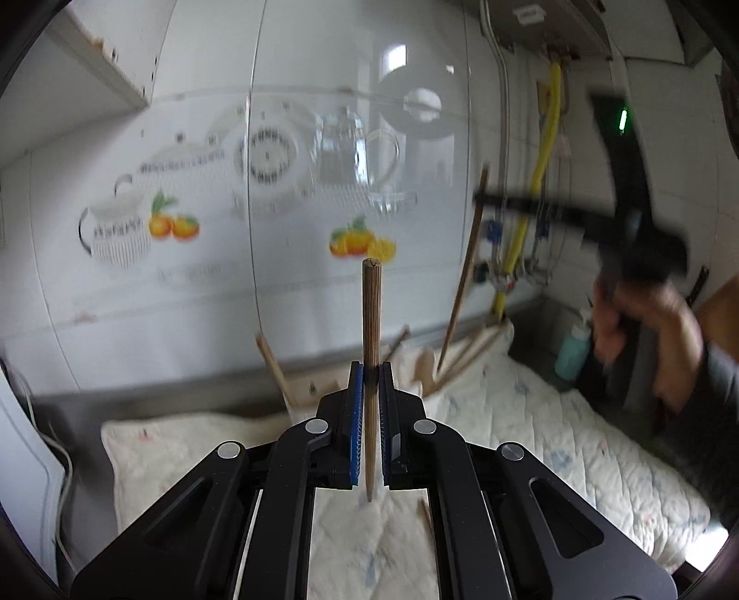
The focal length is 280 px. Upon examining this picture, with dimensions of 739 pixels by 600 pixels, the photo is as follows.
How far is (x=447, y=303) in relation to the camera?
0.491 metres

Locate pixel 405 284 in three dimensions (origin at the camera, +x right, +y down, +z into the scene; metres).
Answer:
(0.050, -0.022, 0.433)

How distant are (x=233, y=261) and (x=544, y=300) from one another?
678 mm

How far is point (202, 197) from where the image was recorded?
0.858ft

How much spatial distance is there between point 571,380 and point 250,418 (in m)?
0.630

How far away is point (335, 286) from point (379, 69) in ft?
1.012

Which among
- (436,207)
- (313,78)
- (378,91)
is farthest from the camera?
(436,207)

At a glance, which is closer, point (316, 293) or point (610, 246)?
point (610, 246)

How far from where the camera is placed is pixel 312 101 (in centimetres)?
27.5

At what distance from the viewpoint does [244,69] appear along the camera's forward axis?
0.221 metres

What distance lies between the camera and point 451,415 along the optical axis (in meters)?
0.434

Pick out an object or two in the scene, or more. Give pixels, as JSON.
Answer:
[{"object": "chopstick", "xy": [371, 351]}]

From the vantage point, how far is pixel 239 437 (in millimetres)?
340

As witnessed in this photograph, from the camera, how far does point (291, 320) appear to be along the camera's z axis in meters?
0.368

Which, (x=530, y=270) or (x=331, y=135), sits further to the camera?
(x=530, y=270)

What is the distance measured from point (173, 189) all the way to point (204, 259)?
92 millimetres

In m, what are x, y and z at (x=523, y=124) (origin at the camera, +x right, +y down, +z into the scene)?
(0.299, -0.345, 0.430)

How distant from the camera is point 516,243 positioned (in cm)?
48.7
